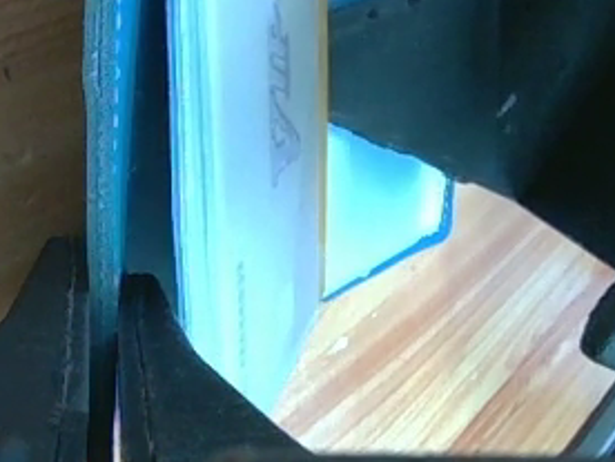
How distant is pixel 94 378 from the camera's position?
0.372 feet

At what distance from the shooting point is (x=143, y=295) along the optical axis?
0.408ft

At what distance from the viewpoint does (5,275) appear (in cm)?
13.9

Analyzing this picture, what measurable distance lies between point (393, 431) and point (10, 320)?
177 mm

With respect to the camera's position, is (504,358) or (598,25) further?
(504,358)

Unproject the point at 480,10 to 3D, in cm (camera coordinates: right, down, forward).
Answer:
(3.2, -4.2, 18.9)

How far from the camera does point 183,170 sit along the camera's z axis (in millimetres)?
115

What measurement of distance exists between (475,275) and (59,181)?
0.174 m

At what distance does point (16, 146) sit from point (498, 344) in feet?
0.725

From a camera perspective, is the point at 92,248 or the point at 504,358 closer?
the point at 92,248

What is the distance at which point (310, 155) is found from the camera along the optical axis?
15.4 centimetres

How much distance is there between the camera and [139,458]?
77 mm

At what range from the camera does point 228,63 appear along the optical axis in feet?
0.389

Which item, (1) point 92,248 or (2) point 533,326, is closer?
(1) point 92,248

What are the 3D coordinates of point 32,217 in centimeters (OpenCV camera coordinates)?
(-4.2, -0.2, 14.1)

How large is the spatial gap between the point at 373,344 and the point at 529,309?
0.357 ft

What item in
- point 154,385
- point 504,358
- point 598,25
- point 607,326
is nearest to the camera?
point 154,385

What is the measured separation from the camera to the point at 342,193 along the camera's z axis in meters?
0.199

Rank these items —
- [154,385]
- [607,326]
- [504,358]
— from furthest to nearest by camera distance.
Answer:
[504,358] → [607,326] → [154,385]

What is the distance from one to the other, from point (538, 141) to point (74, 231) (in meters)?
0.108

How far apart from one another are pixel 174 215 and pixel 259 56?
0.026m

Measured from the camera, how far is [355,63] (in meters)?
0.176

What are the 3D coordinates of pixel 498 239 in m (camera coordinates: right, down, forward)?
(0.054, 0.002, 0.301)
